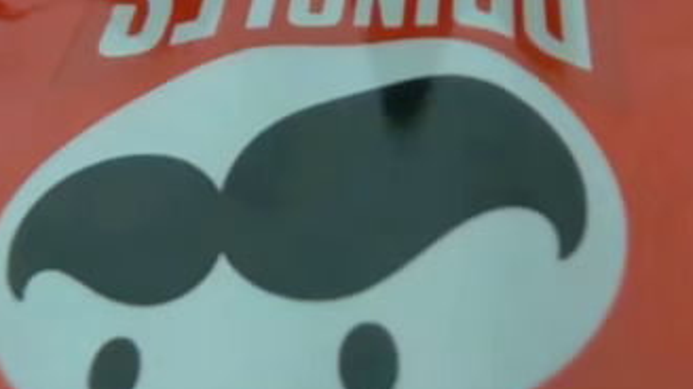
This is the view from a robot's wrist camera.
What's the camera's distance to the point at <49, 56> (millimetres)? Its depth is about 86 mm.
Kindly provide the distance between the point at <191, 28> and the point at <49, 56>. (in millimetres) Close to 18 mm.
How much distance separates the camera from the point at <330, 47> (millimetres)? The depth is 83 mm.
